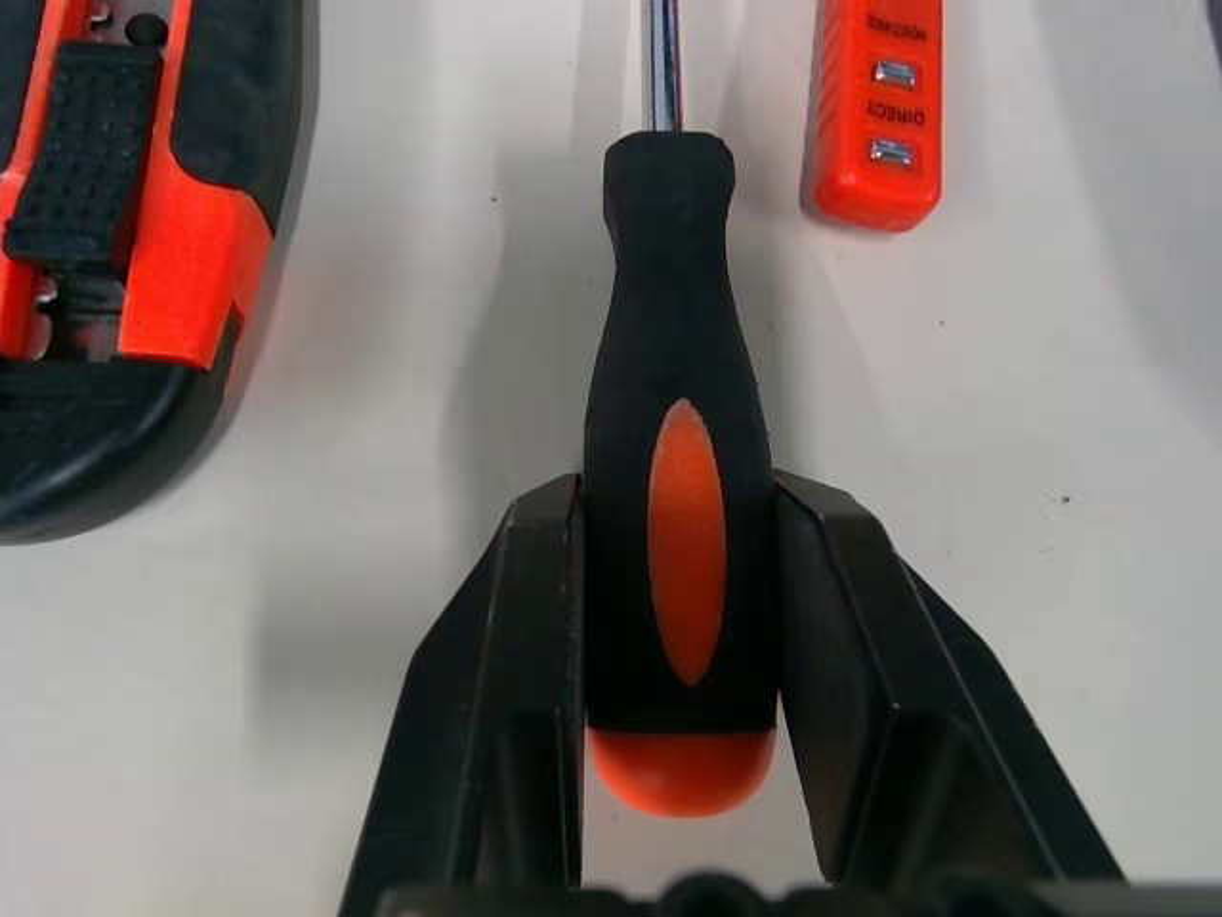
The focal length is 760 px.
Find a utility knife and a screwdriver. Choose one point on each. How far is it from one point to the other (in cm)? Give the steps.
Utility knife: at (134, 251), depth ≈ 9.5 cm
Screwdriver: at (673, 480), depth ≈ 9.4 cm
Difference in the image plane ≈ 7.5 cm
Depth difference = 9.5 - 9.4 = 0.1 cm
Distance = sqrt(difference in the image plane^2 + depth difference^2) = sqrt(7.5^2 + 0.1^2) = 7.5 cm
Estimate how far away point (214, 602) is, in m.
0.094
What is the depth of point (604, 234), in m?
0.108
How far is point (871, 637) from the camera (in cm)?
6.5
